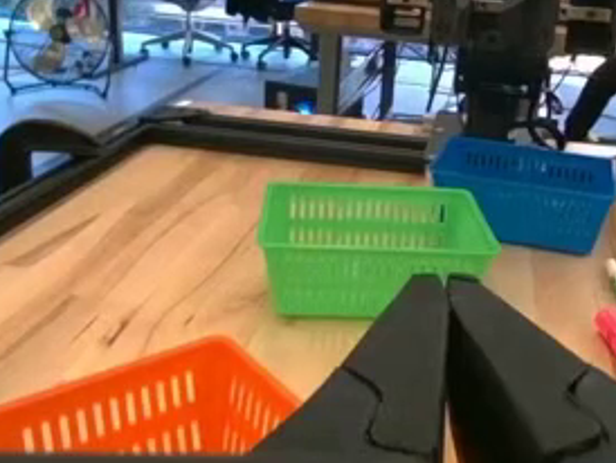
Quick one: the green bin at 342,275 or the blue bin at 547,192, which is farther out from the camera?
Answer: blue bin
What would you say the width of the blue bin at 547,192 is? In cm, please. Roughly is fine.
Answer: 14
